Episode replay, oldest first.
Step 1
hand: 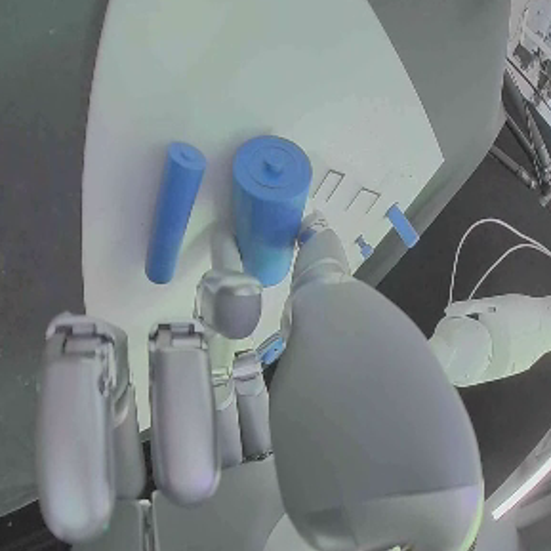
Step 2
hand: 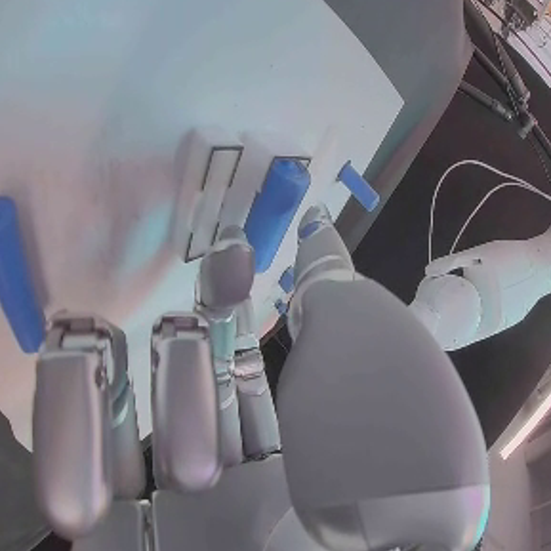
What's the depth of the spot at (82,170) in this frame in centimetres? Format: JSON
{"answer_cm": 7.2}
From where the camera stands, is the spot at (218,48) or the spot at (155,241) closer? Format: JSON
{"answer": "spot at (218,48)"}
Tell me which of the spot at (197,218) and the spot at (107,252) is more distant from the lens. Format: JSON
{"answer": "spot at (197,218)"}
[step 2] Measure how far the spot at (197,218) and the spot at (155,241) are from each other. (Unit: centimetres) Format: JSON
{"answer_cm": 2.3}
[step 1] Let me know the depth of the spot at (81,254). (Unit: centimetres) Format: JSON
{"answer_cm": 9.0}
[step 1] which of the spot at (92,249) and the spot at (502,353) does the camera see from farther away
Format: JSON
{"answer": "spot at (502,353)"}
